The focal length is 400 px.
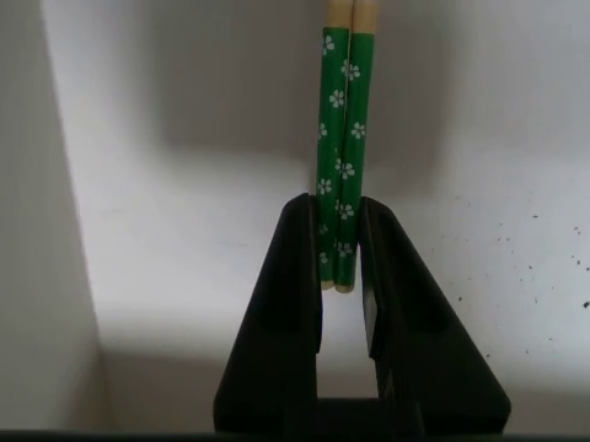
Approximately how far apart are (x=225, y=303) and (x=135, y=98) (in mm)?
87

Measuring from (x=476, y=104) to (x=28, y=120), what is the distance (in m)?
0.15

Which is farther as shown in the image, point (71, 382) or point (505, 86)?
point (71, 382)

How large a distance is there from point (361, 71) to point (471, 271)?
3.49 inches

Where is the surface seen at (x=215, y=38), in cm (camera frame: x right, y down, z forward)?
(-2.4, -5.6, 12.4)

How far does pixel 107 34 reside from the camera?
12.7 cm

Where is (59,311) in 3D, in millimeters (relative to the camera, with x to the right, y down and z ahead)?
(-93, 36, 161)

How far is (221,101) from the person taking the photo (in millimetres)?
133

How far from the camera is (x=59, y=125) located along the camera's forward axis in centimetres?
14.5

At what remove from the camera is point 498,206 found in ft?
0.46

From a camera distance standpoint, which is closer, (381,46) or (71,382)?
(381,46)

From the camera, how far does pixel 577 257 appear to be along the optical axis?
0.14m

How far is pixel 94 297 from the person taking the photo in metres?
0.18

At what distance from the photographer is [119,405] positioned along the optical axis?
0.21 meters

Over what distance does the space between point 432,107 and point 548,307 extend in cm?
9.6

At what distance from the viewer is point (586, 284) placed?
15.0 cm

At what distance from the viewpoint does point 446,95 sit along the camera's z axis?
0.12m

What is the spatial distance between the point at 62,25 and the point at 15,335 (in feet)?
0.35

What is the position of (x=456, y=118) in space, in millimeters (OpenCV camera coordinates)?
(52, -33, 127)

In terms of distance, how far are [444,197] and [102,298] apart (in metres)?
0.15
